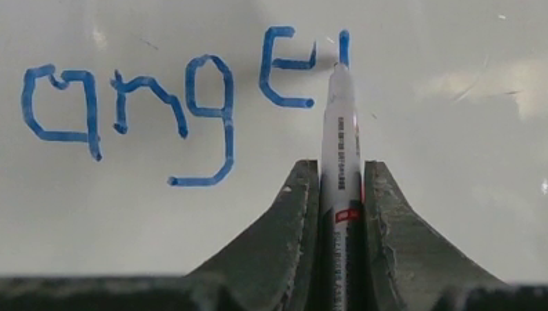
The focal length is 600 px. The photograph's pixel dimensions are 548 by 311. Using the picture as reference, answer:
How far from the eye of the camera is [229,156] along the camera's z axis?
219 millimetres

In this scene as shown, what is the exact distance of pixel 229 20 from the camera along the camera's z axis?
19.5cm

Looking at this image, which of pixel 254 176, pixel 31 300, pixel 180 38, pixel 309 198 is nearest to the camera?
pixel 31 300

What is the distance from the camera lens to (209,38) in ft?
0.650

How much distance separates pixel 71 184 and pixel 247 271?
0.155 m

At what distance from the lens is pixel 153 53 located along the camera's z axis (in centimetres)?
20.0

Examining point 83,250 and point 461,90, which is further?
point 83,250

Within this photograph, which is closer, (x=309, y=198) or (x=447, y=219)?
(x=309, y=198)

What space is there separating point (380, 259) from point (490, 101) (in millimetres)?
147

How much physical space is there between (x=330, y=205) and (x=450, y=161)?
12.4cm

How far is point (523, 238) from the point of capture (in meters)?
0.244

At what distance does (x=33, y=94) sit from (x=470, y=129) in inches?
6.03

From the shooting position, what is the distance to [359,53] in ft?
0.664

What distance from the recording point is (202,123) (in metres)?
0.213

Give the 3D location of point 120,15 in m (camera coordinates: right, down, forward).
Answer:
(-0.048, -0.045, 0.194)

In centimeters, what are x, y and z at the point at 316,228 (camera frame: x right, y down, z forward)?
(0.8, 1.2, 10.3)

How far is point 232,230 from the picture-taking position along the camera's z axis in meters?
0.235

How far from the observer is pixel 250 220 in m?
0.233

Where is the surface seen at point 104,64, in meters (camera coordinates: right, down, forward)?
(-0.055, -0.030, 0.201)

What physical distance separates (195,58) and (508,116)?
118 mm

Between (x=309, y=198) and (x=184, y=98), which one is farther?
(x=184, y=98)

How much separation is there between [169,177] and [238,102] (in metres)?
0.038

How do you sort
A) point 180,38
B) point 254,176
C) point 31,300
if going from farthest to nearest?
point 254,176 > point 180,38 > point 31,300
